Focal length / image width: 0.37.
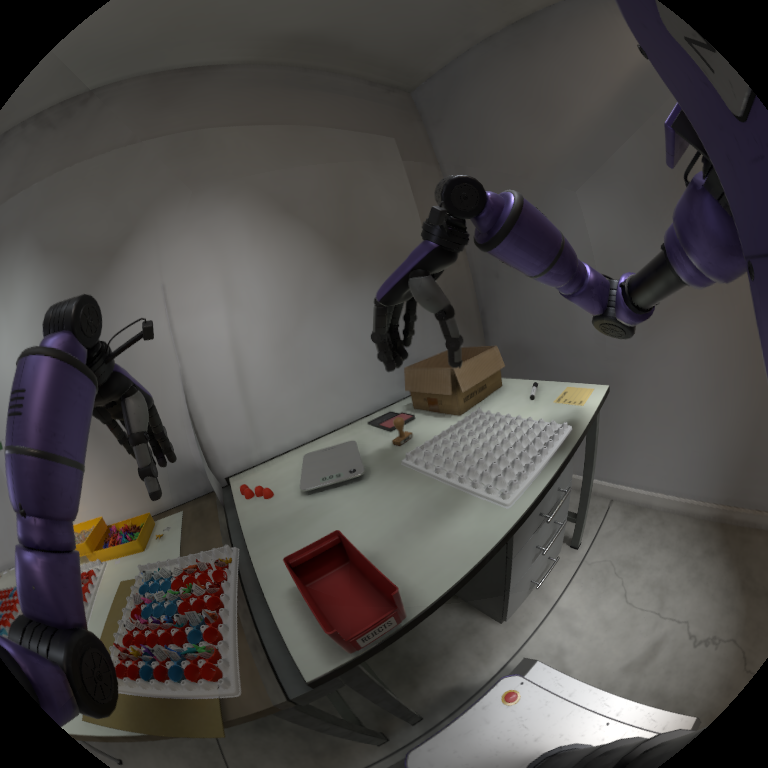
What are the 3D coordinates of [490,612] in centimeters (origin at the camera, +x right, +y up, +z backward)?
(39.9, -85.6, -77.0)

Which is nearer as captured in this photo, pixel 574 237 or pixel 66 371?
pixel 66 371

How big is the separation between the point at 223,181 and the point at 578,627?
202.4 cm

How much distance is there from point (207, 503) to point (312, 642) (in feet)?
2.086

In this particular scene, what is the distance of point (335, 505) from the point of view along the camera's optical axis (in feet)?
1.898

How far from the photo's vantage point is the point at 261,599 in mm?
361

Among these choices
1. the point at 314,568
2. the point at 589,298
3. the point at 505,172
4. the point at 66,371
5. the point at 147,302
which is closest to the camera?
the point at 66,371

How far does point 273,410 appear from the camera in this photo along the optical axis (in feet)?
2.915

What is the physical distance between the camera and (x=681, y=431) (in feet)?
2.422

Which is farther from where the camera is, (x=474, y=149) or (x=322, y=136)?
(x=474, y=149)

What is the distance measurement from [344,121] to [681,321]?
1725 mm

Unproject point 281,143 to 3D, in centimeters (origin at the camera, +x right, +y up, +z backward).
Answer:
(-40.3, 94.6, -78.4)

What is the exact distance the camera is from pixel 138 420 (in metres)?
0.359

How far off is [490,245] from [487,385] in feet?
2.025

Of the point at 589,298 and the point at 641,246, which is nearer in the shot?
the point at 589,298

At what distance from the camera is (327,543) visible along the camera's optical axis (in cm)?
37.7

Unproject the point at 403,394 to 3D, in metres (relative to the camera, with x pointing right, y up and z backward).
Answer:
(0.082, -0.044, -1.192)

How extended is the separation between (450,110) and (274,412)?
1807mm

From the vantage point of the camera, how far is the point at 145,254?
0.595 m

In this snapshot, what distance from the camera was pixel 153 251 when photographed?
610 millimetres

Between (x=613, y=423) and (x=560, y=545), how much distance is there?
62.2 cm

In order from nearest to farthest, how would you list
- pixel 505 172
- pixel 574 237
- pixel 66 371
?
pixel 66 371, pixel 574 237, pixel 505 172

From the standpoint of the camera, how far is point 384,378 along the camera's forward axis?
1131mm
